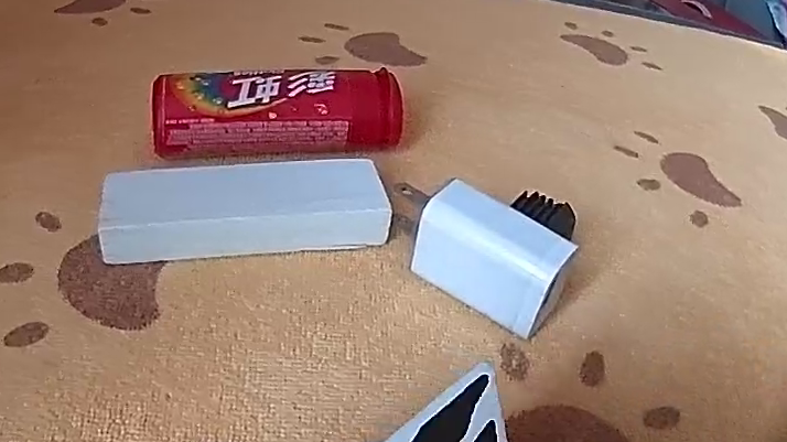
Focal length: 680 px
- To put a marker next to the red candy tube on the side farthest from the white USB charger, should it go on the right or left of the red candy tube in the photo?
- left
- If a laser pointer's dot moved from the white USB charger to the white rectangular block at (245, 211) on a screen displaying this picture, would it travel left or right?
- left
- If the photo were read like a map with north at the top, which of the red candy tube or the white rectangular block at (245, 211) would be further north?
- the red candy tube
